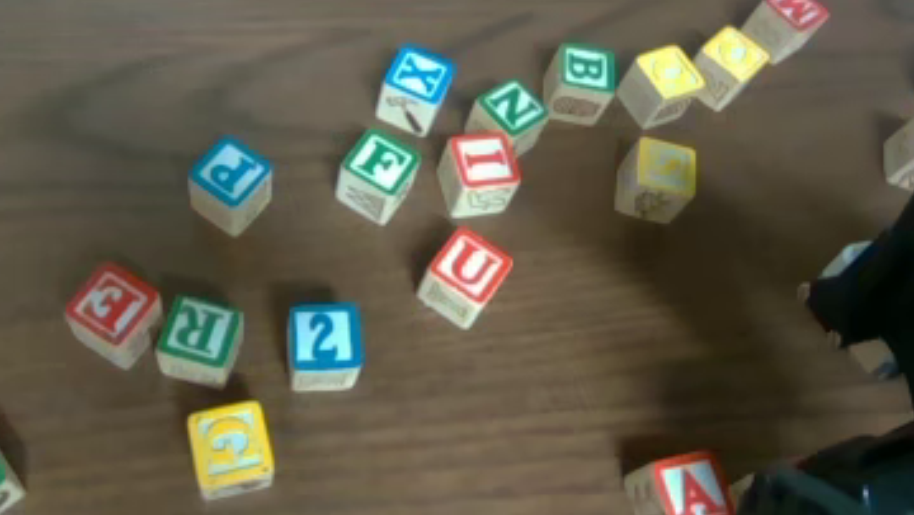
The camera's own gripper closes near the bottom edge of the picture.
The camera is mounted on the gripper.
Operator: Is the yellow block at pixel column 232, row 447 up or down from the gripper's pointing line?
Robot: To aim directly at the yellow block at pixel column 232, row 447, the end effector must shift, in its own frame, down.
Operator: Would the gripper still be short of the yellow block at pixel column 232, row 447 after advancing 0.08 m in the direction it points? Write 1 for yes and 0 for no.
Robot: 1
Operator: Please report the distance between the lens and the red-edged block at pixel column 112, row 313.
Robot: Estimated at 0.350 m.
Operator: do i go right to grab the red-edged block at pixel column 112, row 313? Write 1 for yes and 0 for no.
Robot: 0
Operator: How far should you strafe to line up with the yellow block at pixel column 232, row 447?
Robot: 0.041 m to the left or so.
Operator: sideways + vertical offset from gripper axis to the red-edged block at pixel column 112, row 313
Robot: It's 0.095 m to the left and 0.117 m down in the gripper's frame.
